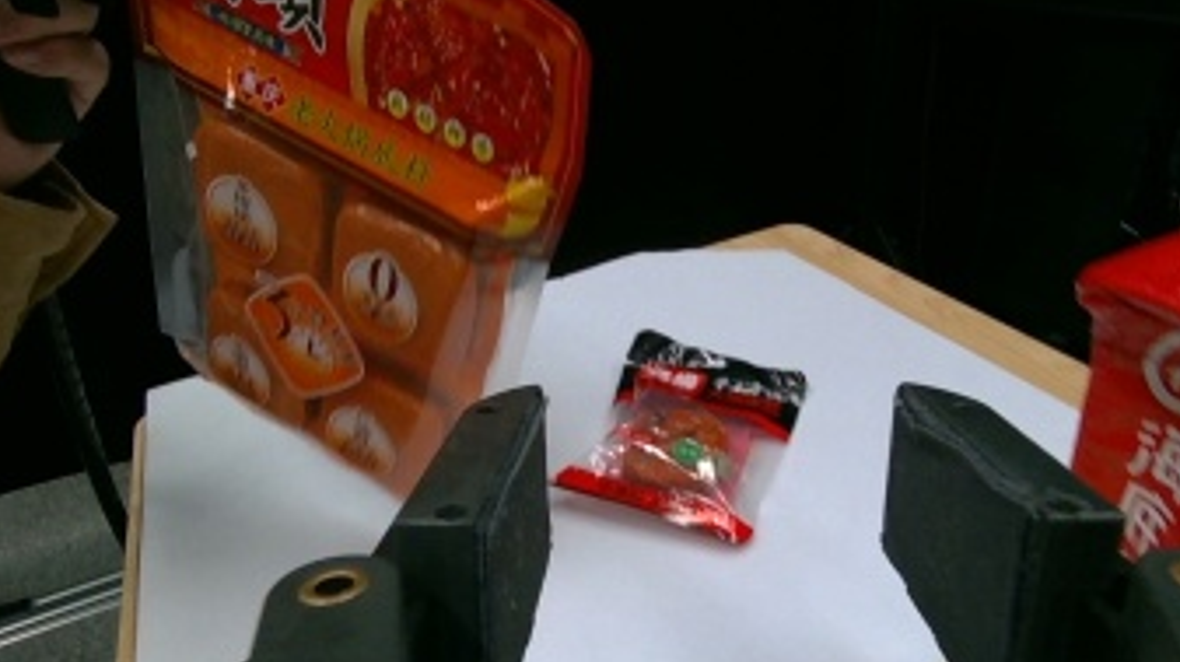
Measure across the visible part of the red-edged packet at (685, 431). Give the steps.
Physical size ≈ 9.7 cm
Edges: (614, 408), (774, 460)
Size in the image = √((774 - 614)² + (460 - 408)²) = 168 px
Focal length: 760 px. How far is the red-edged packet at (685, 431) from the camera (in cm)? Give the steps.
Distance = focal length · physical size / size in the image = 760 · 9.7 / 168 = 43.9 cm
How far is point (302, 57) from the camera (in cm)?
27.2
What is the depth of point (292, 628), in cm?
6.0
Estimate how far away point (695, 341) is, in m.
0.545
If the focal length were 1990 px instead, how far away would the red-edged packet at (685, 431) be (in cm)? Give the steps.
Distance = focal length · physical size / size in the image = 1990 · 9.7 / 168 = 114.9 cm
